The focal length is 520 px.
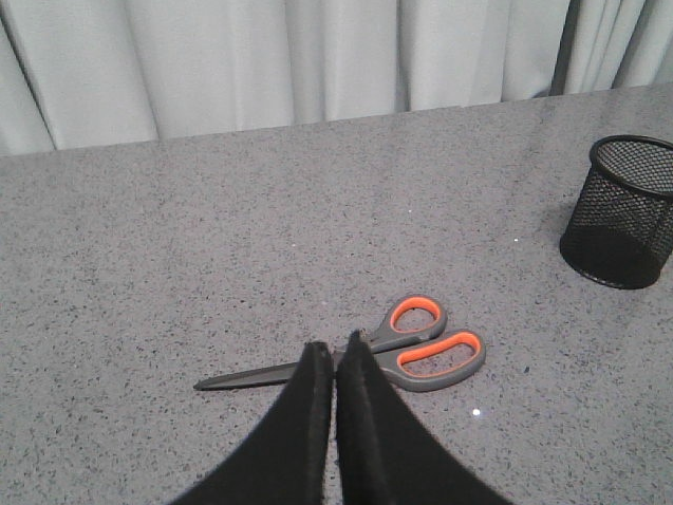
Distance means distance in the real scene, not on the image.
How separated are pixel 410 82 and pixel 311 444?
62.7 cm

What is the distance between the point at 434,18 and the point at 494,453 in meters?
0.47

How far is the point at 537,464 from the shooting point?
32.0 cm

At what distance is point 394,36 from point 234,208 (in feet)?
0.94

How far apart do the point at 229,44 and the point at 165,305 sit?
283 mm

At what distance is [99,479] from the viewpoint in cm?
30.2

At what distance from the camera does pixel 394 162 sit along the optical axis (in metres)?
0.57

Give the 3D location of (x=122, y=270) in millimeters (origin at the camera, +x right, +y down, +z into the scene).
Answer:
(-174, 15, 425)

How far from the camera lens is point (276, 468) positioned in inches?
2.71

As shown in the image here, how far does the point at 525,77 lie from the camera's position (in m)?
0.72

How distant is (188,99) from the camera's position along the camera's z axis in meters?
0.58

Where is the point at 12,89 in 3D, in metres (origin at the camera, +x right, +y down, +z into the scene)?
(-0.307, -0.155, 0.492)

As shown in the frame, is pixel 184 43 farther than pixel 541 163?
No

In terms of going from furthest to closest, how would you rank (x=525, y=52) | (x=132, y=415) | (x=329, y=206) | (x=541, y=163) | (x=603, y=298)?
(x=525, y=52) > (x=541, y=163) > (x=329, y=206) > (x=603, y=298) > (x=132, y=415)

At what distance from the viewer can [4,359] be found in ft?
1.18

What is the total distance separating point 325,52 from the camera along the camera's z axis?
0.58m

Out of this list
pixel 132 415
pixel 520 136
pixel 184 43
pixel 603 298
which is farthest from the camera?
pixel 520 136

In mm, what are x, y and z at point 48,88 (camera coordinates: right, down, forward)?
(-278, -159, 503)

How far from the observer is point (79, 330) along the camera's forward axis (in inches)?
14.95

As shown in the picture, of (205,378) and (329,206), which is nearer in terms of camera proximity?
(205,378)

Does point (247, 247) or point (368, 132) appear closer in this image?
point (247, 247)

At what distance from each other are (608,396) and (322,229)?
0.26 meters

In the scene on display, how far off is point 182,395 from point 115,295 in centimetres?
11.1
